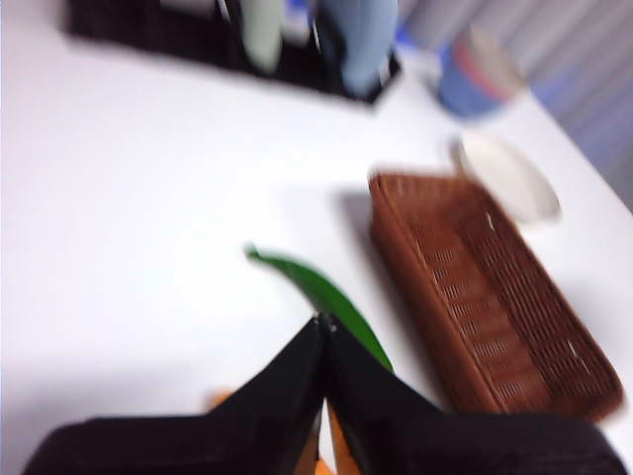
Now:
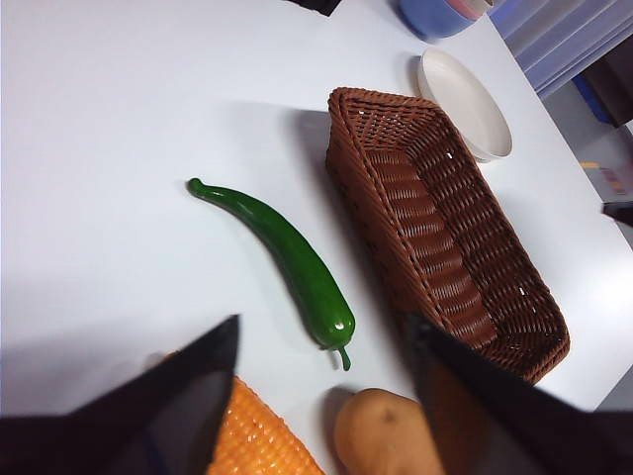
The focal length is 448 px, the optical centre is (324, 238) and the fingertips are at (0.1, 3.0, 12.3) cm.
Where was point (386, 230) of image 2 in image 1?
[425, 291]
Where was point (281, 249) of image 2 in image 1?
[326, 308]
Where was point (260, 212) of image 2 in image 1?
[309, 277]
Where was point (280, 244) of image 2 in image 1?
[325, 304]
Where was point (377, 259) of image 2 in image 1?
[419, 319]
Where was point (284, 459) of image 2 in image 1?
out of view
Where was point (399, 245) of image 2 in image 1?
[437, 305]
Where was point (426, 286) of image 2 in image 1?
[466, 343]
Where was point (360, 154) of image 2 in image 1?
[399, 225]
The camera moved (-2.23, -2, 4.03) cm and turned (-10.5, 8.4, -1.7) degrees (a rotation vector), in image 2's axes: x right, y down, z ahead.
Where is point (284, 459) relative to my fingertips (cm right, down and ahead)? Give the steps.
Same point in image 1: out of view, so can't triangulate
Estimated depth ≈ 23.1 cm
Right of the camera = (x − centre x) × depth / focal length = (284 − 324) × 23.1 / 448 = -2.1 cm
Down from the camera = (y − centre y) × depth / focal length = (459 − 238) × 23.1 / 448 = 11.4 cm
Offset = (right, down, depth) − fingertips = (-2.1, 11.4, 23.1) − (0.1, 3.0, 12.3) = (-2.2, 8.4, 10.8) cm
If I closed now, would that point be between the fingertips? no
